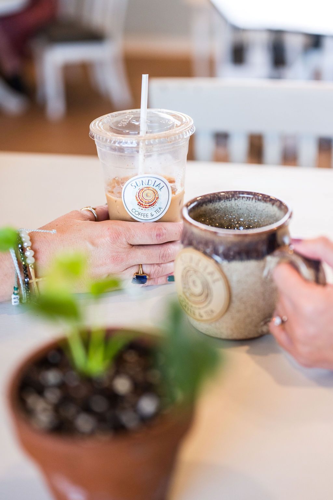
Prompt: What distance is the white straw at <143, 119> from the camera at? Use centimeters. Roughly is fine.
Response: Its depth is about 74 cm.

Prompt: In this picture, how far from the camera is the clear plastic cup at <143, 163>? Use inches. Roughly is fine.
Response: Somewhere near 30 in.

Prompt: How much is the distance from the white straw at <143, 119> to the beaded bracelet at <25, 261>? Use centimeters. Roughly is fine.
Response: Estimated: 17 cm.

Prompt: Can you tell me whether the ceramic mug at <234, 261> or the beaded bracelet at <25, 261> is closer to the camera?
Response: the ceramic mug

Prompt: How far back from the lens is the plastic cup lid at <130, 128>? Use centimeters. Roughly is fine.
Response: The camera is 77 cm from the plastic cup lid at <130, 128>.

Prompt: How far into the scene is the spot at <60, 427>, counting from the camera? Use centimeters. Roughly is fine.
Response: That's 48 cm.

